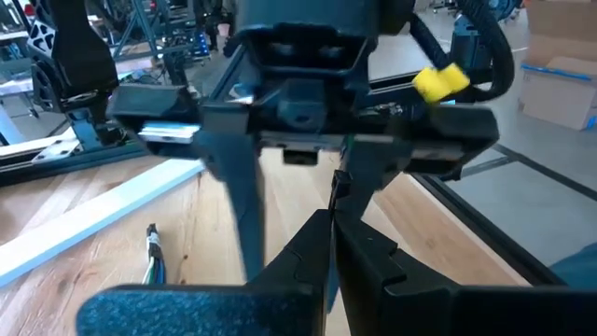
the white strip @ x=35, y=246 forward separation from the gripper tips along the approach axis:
14 cm
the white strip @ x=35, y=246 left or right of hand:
left
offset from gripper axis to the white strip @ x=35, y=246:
26 cm to the left, then 11 cm down
